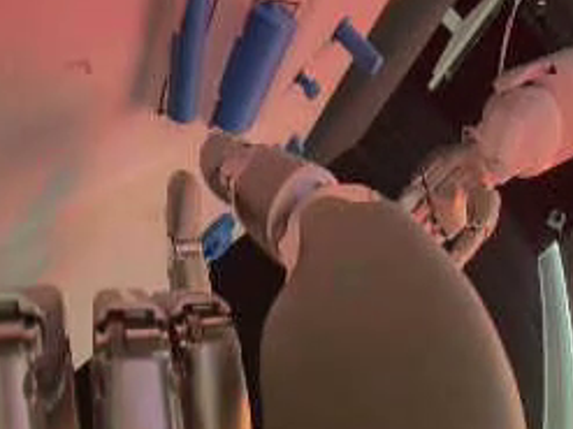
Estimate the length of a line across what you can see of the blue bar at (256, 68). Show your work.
True size ≈ 2.2 cm
Endpoints: (231, 57), (273, 76)
Size in the image = √((273 - 231)² + (76 - 57)²) = 46 px
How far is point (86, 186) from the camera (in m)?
0.147
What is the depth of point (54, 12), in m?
0.078
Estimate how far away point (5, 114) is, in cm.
8.7
